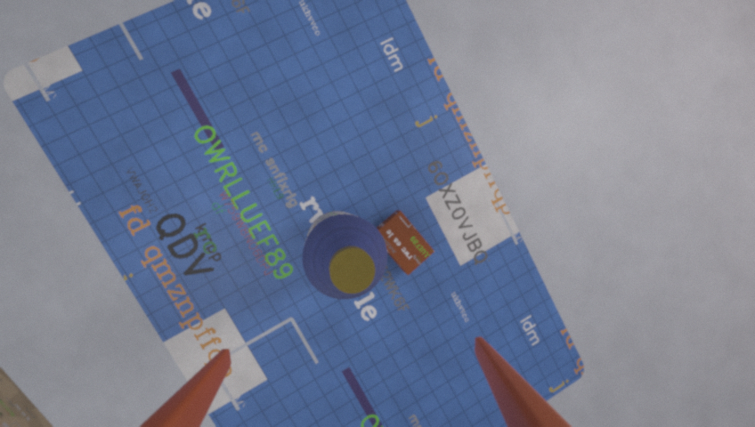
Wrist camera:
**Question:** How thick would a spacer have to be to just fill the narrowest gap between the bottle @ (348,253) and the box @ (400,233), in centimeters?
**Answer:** 0.6

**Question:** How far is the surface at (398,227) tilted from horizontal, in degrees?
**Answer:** 0

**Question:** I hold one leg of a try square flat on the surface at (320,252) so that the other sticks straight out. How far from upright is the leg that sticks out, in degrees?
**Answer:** 61

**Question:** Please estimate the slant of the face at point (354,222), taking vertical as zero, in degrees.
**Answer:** 29

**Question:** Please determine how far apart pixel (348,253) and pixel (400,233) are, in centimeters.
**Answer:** 19.3

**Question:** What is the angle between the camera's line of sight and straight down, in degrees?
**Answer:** 10

